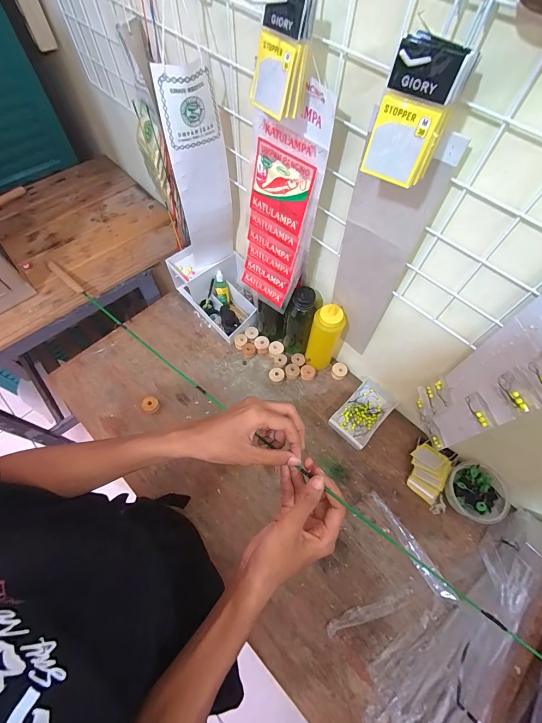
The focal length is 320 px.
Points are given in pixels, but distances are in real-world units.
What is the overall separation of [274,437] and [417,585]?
397 mm

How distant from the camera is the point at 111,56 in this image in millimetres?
616

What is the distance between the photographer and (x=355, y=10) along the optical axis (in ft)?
1.007

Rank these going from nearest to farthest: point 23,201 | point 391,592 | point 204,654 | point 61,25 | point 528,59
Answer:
1. point 528,59
2. point 204,654
3. point 391,592
4. point 61,25
5. point 23,201

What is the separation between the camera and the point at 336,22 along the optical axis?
1.062 ft

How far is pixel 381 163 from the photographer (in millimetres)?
304

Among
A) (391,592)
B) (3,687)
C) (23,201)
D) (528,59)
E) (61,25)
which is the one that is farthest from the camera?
(23,201)

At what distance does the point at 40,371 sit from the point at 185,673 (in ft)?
4.152

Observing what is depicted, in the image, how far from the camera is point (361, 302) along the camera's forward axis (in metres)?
0.562

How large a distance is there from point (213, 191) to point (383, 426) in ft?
1.834

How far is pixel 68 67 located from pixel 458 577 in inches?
55.24

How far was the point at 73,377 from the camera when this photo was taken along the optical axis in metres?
0.708

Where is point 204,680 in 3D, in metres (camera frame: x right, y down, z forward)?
(-0.062, 0.297, 0.299)

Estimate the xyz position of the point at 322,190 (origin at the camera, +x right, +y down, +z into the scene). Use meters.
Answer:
(0.072, -0.238, 0.445)

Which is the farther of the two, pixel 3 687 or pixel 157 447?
pixel 157 447

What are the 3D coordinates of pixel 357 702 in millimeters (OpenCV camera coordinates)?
(130, 509, 480)

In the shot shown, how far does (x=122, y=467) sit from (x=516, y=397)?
0.461 m

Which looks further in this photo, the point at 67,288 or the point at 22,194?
the point at 22,194

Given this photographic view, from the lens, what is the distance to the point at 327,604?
1.756 feet

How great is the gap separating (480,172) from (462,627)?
636 mm

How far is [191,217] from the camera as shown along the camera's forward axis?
1.991ft

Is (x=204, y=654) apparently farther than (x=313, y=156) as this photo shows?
No

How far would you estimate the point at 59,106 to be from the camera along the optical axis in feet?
3.007
